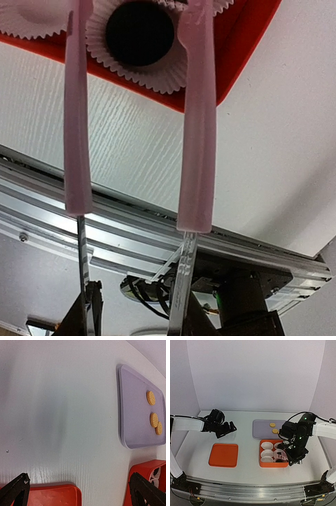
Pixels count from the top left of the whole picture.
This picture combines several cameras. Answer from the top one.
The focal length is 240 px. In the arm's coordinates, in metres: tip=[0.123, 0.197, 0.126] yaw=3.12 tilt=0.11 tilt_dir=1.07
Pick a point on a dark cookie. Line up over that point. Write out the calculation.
Dark cookie: at (139, 31)
Where the gripper would land: (140, 147)
Gap right in the image ≈ 0.000 m
Gap up in the image ≈ 0.095 m
Image right, in the arm's axes = (cos(yaw), sin(yaw)) = (cos(3.12), sin(3.12)) = (-1.000, 0.022)
Image up, in the arm's axes = (-sin(yaw), cos(yaw)) = (-0.022, -1.000)
Move = gap right × image right + gap up × image up = 0.000 × (-1.000, 0.022) + 0.095 × (-0.022, -1.000) = (-0.002, -0.095) m
New position = tip + move = (0.123, 0.197) + (-0.002, -0.095) = (0.121, 0.102) m
Distance to move = √((-0.002)² + (-0.095)²) = 0.095 m
Lined up already (within 0.02 m)? 0.095 ≥ 0.02, so no
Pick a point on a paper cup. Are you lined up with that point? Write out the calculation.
Paper cup: at (155, 81)
Where the gripper would land: (140, 147)
Gap right in the image ≈ 0.011 m
Gap up in the image ≈ 0.062 m
Image right, in the arm's axes = (cos(yaw), sin(yaw)) = (cos(3.12), sin(3.12)) = (-1.000, 0.022)
Image up, in the arm's axes = (-sin(yaw), cos(yaw)) = (-0.022, -1.000)
Move = gap right × image right + gap up × image up = 0.011 × (-1.000, 0.022) + 0.062 × (-0.022, -1.000) = (-0.012, -0.062) m
New position = tip + move = (0.123, 0.197) + (-0.012, -0.062) = (0.111, 0.135) m
Distance to move = √((-0.012)² + (-0.062)²) = 0.063 m
Lined up (within 0.02 m)? 0.063 ≥ 0.02, so no
